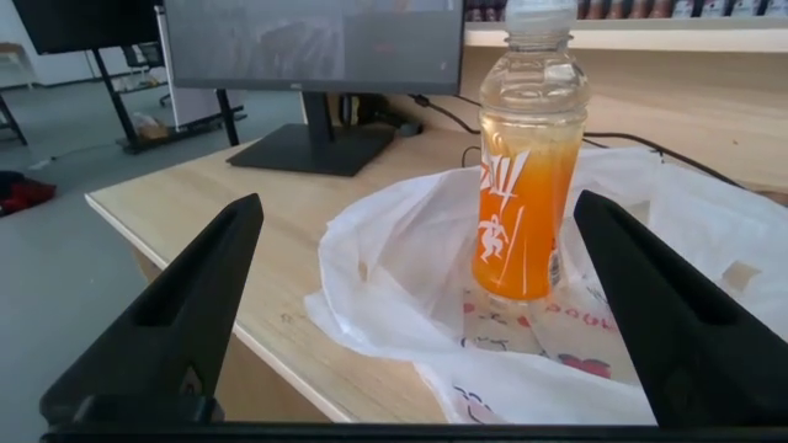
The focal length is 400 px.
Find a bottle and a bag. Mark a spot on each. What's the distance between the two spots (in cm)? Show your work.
Bottle: pixel (534, 92), depth ≈ 23.2 cm
Bag: pixel (523, 363), depth ≈ 21.2 cm
Gap in the image plane ≈ 15.1 cm
Depth gap = 23.2 − 21.2 = 2.0 cm
Total distance = √(gap in the image plane² + depth gap²) = √(15.1² + 2.0²) = 15.2 cm
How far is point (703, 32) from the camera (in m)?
0.345
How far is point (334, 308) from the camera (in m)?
0.250
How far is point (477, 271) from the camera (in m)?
0.320
